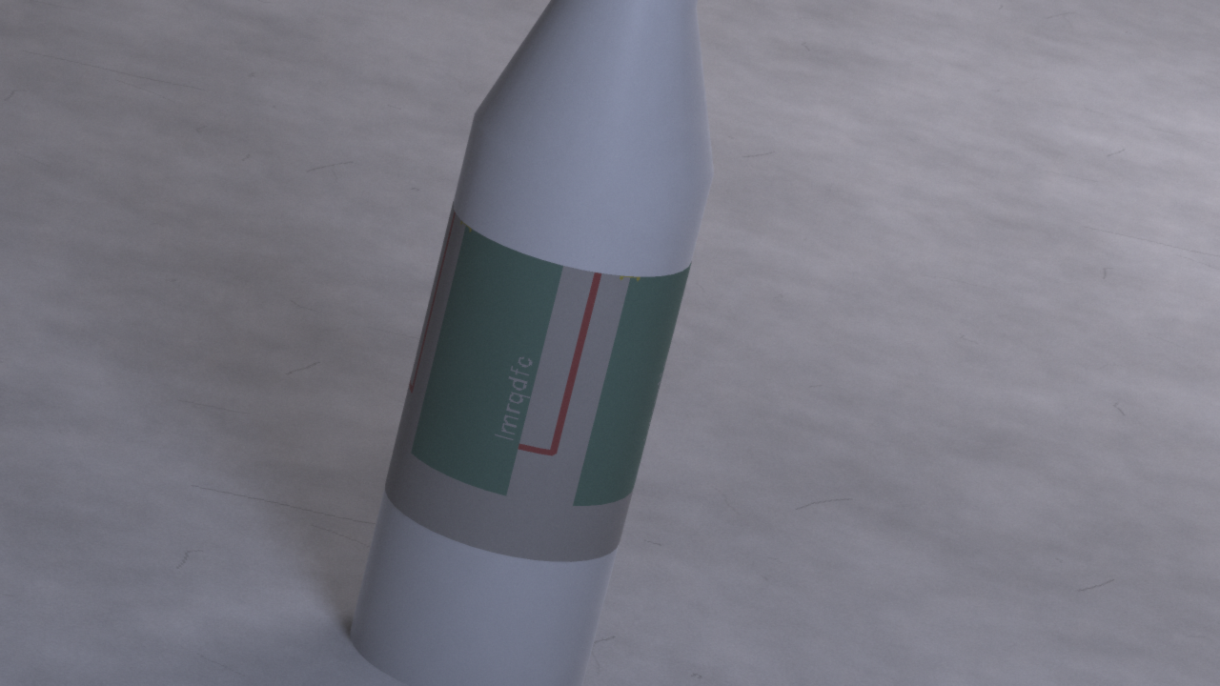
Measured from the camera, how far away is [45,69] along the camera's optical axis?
1679 mm

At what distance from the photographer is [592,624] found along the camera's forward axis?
1.257 metres

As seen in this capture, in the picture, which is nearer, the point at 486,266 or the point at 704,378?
the point at 486,266

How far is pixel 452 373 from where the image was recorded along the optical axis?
4.025 ft

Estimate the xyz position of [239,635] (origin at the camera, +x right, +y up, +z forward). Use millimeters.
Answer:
(-91, -72, 1251)

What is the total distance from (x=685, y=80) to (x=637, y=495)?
0.760 feet

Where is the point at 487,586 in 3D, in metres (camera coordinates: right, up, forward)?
(-0.030, -0.059, 1.234)

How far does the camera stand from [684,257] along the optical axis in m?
1.227

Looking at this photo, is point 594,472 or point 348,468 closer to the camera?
point 594,472

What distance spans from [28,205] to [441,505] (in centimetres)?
34.1

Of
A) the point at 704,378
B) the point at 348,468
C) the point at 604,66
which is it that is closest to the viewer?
the point at 604,66

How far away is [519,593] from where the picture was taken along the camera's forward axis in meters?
1.236

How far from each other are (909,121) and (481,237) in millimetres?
686

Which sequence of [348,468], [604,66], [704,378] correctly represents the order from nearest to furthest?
1. [604,66]
2. [348,468]
3. [704,378]

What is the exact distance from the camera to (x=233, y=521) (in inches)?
52.12

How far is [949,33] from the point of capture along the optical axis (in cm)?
203.3

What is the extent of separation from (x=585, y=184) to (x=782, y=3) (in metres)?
0.821

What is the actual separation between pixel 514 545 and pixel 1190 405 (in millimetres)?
450

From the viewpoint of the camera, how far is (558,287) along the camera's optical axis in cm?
121.1

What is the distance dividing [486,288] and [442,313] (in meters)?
0.018

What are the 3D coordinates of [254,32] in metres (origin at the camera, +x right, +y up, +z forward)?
(-0.125, 0.109, 1.784)

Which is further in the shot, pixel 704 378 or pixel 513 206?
pixel 704 378

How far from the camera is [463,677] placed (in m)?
1.242
